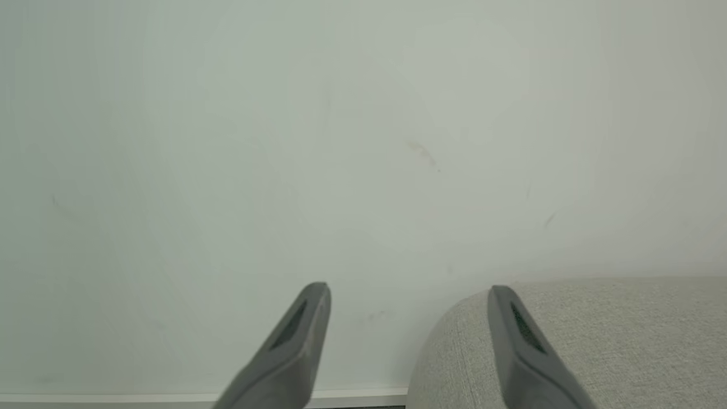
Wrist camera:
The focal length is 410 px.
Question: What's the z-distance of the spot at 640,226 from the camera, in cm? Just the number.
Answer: 47.5

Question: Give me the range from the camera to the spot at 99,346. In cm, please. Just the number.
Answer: 57.4

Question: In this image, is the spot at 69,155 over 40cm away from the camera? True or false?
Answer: True.

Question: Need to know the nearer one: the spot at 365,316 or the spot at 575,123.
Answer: spot at 575,123

